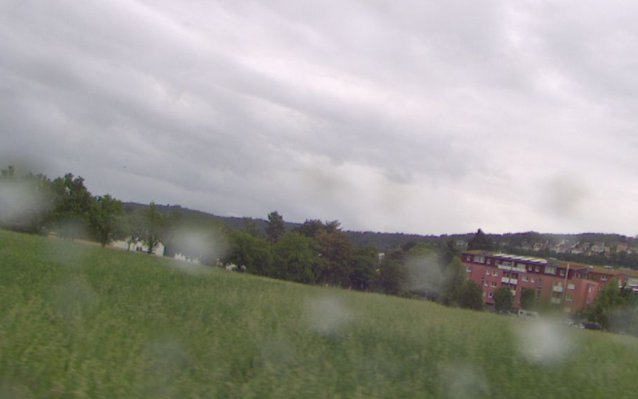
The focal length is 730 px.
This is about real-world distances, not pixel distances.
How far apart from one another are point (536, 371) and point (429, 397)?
2407 millimetres

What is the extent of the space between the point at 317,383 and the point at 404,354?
342 cm

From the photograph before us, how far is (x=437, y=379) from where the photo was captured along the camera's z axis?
8051mm

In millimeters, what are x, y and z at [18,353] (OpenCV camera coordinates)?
(-2283, 1140, 5648)

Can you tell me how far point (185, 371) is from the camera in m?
7.01

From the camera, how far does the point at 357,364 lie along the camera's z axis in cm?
761

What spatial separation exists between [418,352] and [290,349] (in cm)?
280

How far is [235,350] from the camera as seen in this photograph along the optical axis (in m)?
8.21

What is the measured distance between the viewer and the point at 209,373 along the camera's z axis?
6994mm

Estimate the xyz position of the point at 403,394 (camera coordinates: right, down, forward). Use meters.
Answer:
(0.82, 1.82, 6.92)

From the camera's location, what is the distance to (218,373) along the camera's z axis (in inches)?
270

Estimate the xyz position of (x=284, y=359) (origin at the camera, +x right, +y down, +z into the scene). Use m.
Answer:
(-0.35, 1.62, 7.59)

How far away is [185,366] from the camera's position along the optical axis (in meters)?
7.21

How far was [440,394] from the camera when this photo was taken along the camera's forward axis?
7.13m

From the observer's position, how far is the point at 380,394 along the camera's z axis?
7132 millimetres
